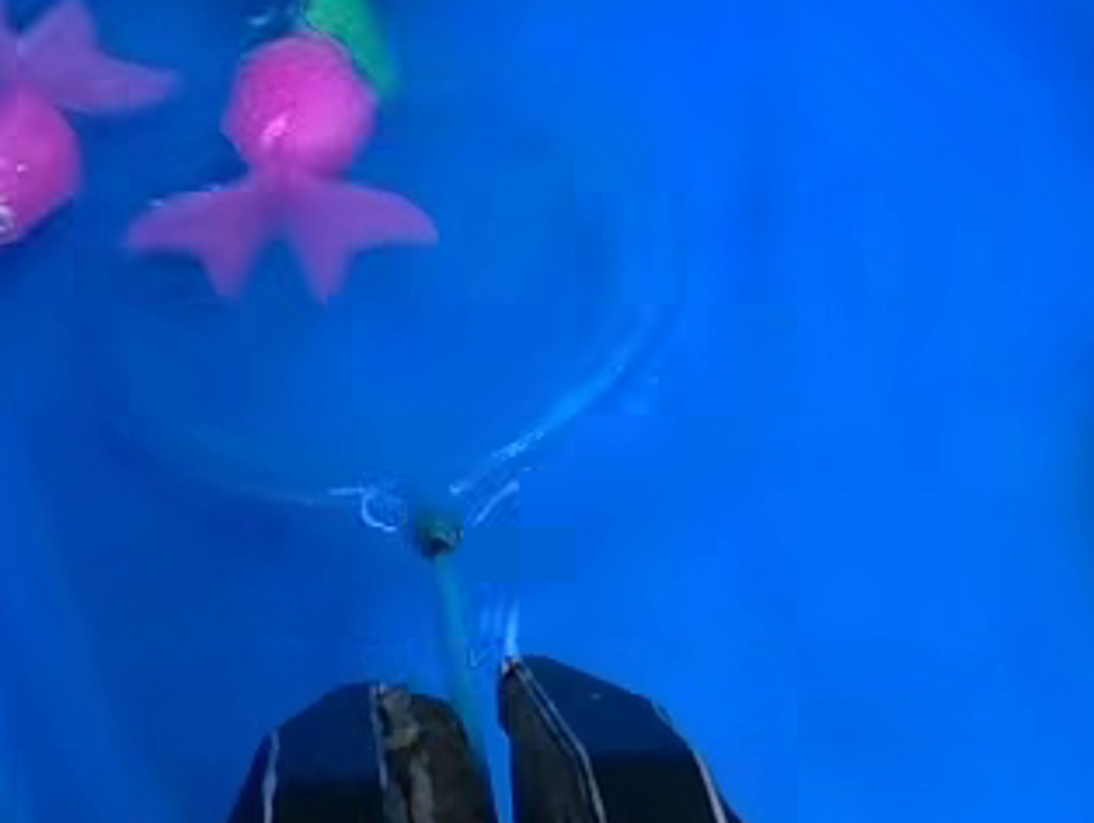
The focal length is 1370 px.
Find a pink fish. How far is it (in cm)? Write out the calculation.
Pixel: (301, 109)
Opposite edges: (150, 250), (372, 131)
Size in pixels = sqrt((372 - 150)^2 + (250 - 131)^2) = 252 px
True size: about 3.2 cm
Distance = focal length * true size / size in pixels = 1370 * 3.2 / 252 = 17.4 cm
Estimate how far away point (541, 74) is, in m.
0.18
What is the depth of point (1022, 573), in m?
0.16
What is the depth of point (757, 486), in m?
0.16
